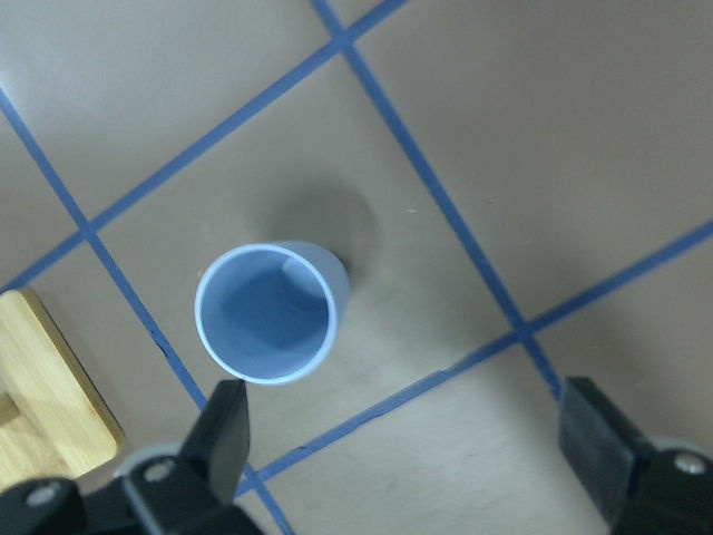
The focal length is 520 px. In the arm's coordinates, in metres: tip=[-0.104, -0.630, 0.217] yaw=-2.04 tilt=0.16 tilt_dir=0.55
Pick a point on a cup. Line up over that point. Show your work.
Cup: pixel (271, 300)
Spot straight below the gripper: (429, 281)
Gap right in the picture ≈ -0.111 m
Gap up in the picture ≈ -0.011 m
Picture right, in the arm's axes = (cos(yaw), sin(yaw)) = (cos(-2.04), sin(-2.04)) = (-0.452, -0.892)
Picture up, in the arm's axes = (-sin(yaw), cos(yaw)) = (0.892, -0.452)
Move = gap right × picture right + gap up × picture up = -0.111 × (-0.452, -0.892) + (-0.011) × (0.892, -0.452) = (0.040, 0.104) m
Target = tip + move = (-0.104, -0.630) + (0.040, 0.104) = (-0.064, -0.526) m
Distance to move = √(0.040² + 0.104²) = 0.111 m
Already lined up (within 0.02 m)? 0.111 ≥ 0.02, so no
